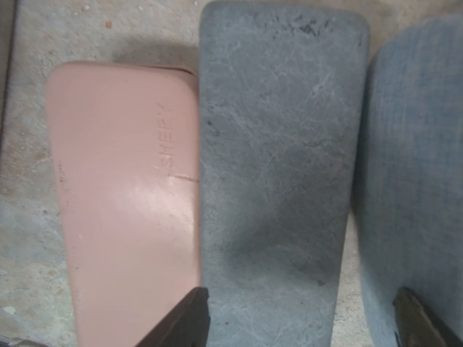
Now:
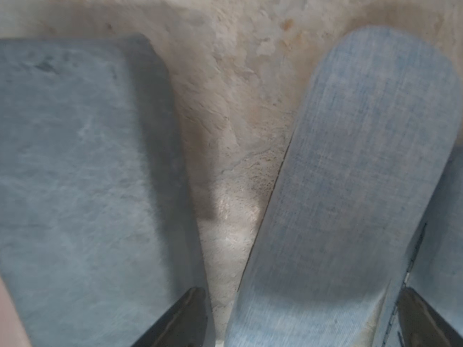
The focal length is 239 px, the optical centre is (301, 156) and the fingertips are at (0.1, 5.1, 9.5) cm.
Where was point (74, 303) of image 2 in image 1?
[255, 243]
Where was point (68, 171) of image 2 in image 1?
[293, 120]
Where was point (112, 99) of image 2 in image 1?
[351, 63]
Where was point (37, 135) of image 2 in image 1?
[279, 85]
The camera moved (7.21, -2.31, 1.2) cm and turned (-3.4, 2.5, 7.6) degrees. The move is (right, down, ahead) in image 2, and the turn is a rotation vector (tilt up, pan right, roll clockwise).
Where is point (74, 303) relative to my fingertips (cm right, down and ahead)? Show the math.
Same point in image 1: (255, 243)
Lens distortion: small
Without the rotation = (255, 243) rotated by (3.4, -2.5, -7.6) degrees = (256, 234)
Disparity in x = 256 − 74 = 182 px
Pixels from centre = 256 − 301 = -45 px
Depth = (focal length × move right − pixels from centre × move ahead) ÷ disparity = (239 × 7.21 − (-45) × 1.2) ÷ 182 = (1723.19 − (-54)) ÷ 182 = 1777.19 ÷ 182 = 9.8 cm
Right of the camera ≈ -9.4 cm
Down from the camera ≈ 5.6 cm
Offset = (right, down, depth) − fingertips = (-9.4, 5.6, 9.8) − (0.1, 5.1, 9.5) = (-9.5, 0.5, 0.3) cm
Between the fingers? no
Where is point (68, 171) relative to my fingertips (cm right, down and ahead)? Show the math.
Same point in image 1: (293, 120)
Lens distortion: small
Without the rotation = (293, 120) rotated by (3.4, -2.5, -7.6) degrees = (277, 107)
Disparity in x = 277 − 68 = 209 px
Pixels from centre = 277 − 301 = -24 px
Depth = (focal length × move right − pixels from centre × move ahead) ÷ disparity = (239 × 7.21 − (-24) × 1.2) ÷ 209 = (1723.19 − (-28.8)) ÷ 209 = 1751.99 ÷ 209 = 8.4 cm
Right of the camera = (x − centre x) × depth ÷ focal length = (68 − 301) × 8.4 ÷ 239 = -8.2 cm
Down from the camera = (y − centre y) × depth ÷ focal length = (171 − 156) × 8.4 ÷ 239 = 0.5 cm
Offset = (right, down, depth) − fingertips = (-8.2, 0.5, 8.4) − (0.1, 5.1, 9.5) = (-8.3, -4.6, -1.1) cm
Between the fingers? no
